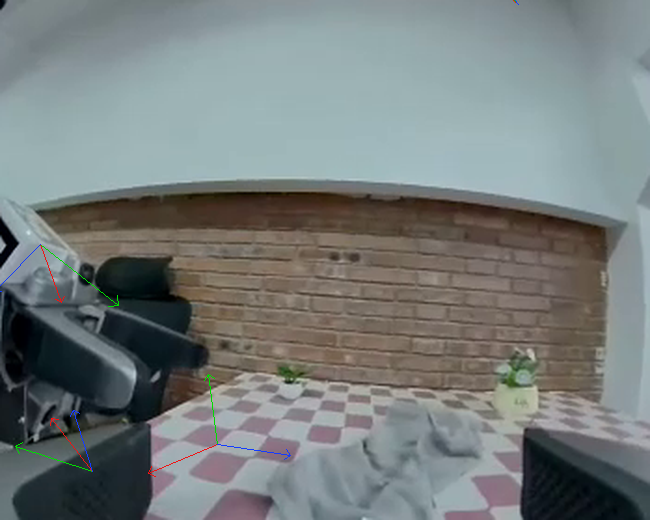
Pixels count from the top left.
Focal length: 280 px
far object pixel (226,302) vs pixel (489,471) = Pixel (226,302)
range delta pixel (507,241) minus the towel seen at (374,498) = 679 millimeters
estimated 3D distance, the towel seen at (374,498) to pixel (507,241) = 995 millimeters
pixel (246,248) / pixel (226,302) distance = 220 millimeters
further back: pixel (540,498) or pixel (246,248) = Pixel (246,248)
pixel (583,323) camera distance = 853 millimeters
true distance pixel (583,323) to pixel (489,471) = 920 millimeters
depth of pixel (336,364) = 933 millimeters
